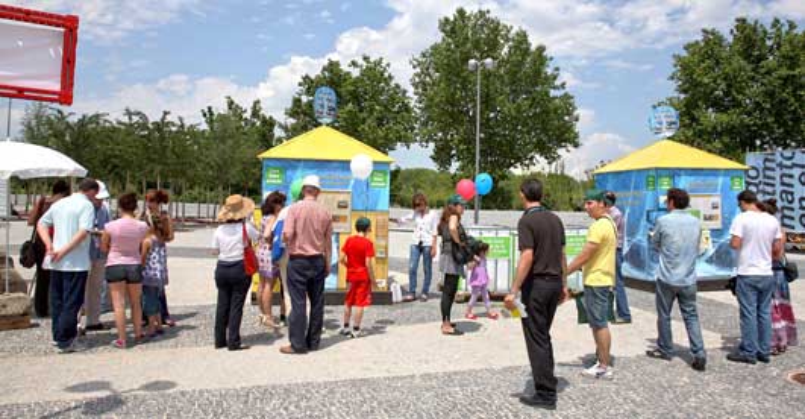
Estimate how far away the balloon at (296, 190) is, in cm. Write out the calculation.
Endpoints: (296, 178), (295, 201)
Real size ≈ 31.4 cm
Apparent size = √((296 - 295)² + (201 - 178)²) = 23 px
Focal length ≈ 570 px
Distance from the camera = focal length × real size / apparent size = 570 × 31.4 / 23 = 778.2 cm
